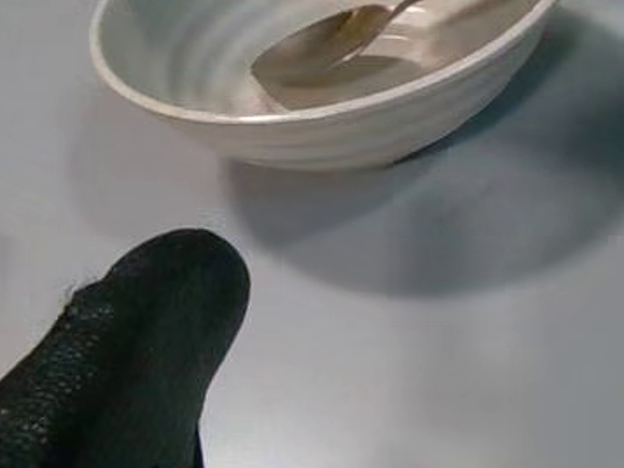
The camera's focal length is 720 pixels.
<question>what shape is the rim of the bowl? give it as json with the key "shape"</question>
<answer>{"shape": "round"}</answer>
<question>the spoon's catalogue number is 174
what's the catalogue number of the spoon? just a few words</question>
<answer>it's number 174</answer>
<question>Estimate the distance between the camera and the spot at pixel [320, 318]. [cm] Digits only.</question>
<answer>22.5</answer>
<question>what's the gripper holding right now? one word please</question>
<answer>nothing</answer>
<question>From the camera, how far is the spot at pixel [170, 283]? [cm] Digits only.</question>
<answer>8.4</answer>
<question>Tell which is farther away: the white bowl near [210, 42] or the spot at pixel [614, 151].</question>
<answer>white bowl near [210, 42]</answer>
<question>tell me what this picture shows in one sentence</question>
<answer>a pale bowl with a metal spoon in it sits on a light grey surface, with a dark gripper finger in the lower left.</answer>
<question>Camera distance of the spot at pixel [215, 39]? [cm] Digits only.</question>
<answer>28.9</answer>
